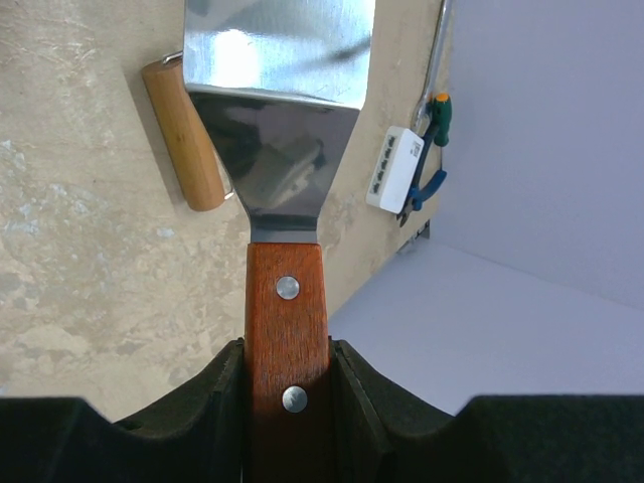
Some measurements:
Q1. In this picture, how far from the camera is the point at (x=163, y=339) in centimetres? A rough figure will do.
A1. 36 cm.

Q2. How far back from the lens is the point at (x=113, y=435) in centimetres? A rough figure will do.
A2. 3 cm.

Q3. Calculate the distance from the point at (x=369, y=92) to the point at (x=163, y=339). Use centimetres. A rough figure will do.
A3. 34 cm.

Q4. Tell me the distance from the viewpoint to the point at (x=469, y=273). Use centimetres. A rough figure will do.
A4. 73 cm.

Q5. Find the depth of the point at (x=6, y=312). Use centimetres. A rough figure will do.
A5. 25 cm.

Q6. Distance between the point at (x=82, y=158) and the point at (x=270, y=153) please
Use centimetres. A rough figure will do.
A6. 21 cm.

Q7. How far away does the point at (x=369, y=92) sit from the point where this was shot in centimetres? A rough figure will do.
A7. 50 cm.

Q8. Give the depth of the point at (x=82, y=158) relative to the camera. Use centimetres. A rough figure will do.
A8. 26 cm.

